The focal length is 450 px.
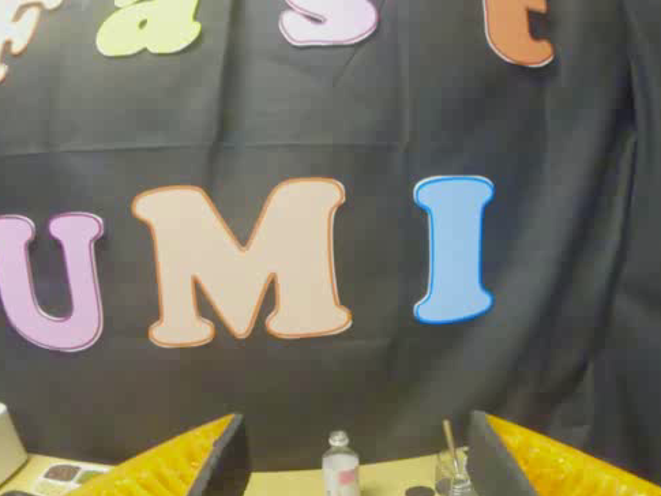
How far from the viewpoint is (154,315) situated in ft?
2.49

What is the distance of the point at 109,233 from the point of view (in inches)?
28.73

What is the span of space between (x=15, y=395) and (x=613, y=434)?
4.311 ft

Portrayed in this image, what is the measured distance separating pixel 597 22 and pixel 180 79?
0.97 metres

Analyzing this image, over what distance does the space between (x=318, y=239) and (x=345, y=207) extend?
8.2 centimetres

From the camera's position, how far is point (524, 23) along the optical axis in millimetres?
803

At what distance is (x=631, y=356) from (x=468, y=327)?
1.264 ft

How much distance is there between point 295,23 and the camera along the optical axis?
775mm

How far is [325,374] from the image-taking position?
2.639 ft

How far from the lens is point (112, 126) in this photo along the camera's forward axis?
2.364 feet

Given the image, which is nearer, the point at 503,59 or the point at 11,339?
the point at 11,339

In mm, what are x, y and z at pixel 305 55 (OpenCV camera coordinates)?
(-52, -425, 775)

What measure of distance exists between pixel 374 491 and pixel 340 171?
0.69m

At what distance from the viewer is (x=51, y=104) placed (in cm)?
67.6

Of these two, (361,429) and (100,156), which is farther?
(361,429)

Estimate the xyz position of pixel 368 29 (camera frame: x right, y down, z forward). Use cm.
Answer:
(7.3, -50.7, 78.9)

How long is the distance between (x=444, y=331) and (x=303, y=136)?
1.666 feet

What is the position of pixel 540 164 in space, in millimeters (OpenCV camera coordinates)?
(441, -200, 830)

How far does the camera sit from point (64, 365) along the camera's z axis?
72.4 centimetres

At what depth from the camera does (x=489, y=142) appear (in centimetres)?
81.2
